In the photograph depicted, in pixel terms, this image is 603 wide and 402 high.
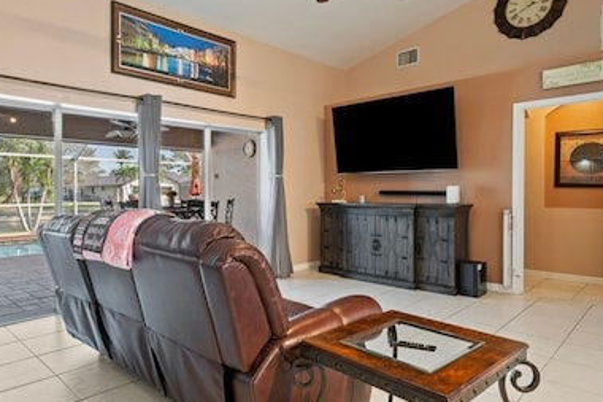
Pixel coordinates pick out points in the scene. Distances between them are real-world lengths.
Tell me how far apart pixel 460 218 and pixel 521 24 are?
2.45 meters

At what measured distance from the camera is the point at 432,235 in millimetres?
5244

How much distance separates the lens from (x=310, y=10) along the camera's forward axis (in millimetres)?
5094

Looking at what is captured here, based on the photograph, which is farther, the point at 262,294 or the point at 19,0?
the point at 19,0

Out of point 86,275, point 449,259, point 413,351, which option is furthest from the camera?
point 449,259

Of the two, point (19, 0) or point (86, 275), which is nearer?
point (86, 275)

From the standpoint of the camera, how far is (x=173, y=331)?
192cm

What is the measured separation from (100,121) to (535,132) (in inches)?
226

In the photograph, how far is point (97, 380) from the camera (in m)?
2.57

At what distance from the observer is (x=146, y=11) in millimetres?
4291

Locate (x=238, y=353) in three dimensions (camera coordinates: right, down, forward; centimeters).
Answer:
(-26, 61, 162)

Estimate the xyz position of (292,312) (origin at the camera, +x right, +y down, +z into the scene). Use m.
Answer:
(-0.07, 0.64, 2.39)

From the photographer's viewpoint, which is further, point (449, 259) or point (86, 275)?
point (449, 259)

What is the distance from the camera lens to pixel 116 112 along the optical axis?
162 inches

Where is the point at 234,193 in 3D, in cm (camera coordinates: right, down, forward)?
(-108, -13, 617)

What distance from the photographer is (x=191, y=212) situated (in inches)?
211

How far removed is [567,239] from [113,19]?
6.27 metres

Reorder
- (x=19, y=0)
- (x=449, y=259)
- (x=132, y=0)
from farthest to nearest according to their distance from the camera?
(x=449, y=259)
(x=132, y=0)
(x=19, y=0)

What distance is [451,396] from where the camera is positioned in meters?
1.26

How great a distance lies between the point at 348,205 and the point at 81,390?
13.6 ft

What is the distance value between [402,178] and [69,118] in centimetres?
447

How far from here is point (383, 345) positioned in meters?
1.70

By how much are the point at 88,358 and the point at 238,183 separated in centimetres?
360
